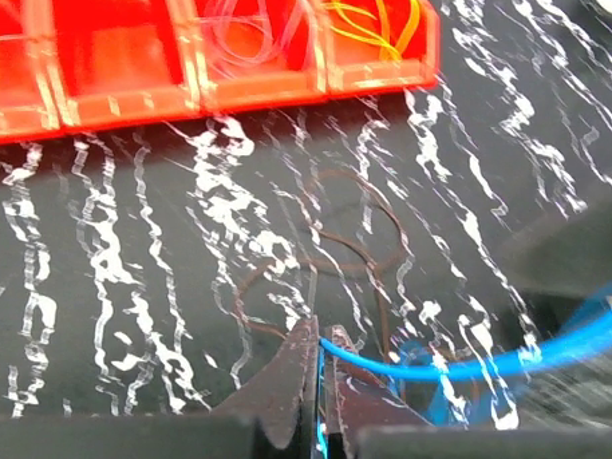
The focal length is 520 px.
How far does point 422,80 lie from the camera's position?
1.781 feet

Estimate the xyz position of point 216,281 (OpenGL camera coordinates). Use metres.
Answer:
(-0.073, -0.044, -0.432)

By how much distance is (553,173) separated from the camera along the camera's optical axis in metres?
0.53

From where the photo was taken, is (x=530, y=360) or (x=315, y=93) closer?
(x=530, y=360)

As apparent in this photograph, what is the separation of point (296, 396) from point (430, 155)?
0.47 metres

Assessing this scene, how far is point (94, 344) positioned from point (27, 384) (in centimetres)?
5.1

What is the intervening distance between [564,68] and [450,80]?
0.16 metres

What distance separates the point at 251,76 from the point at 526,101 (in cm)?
31.5

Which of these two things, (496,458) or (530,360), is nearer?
(496,458)

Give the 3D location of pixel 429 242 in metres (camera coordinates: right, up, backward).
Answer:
(0.112, -0.013, -0.472)

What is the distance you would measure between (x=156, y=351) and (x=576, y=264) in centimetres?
31.1

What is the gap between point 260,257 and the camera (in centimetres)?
44.8

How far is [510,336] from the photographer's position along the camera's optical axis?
0.42m

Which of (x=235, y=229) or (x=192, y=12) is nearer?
(x=235, y=229)

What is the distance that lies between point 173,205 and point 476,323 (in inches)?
11.10

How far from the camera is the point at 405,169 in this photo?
518 mm

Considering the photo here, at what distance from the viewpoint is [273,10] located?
58.2 centimetres

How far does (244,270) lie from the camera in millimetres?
440

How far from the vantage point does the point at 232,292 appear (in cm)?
42.8

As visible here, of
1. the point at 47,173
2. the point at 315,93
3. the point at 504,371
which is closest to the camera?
the point at 504,371

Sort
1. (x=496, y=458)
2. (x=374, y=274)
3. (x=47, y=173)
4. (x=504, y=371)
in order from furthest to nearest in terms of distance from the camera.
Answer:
1. (x=47, y=173)
2. (x=374, y=274)
3. (x=504, y=371)
4. (x=496, y=458)

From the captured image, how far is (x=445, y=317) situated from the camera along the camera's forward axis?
43.1 cm

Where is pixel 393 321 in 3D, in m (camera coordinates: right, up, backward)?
(0.072, -0.077, -0.424)
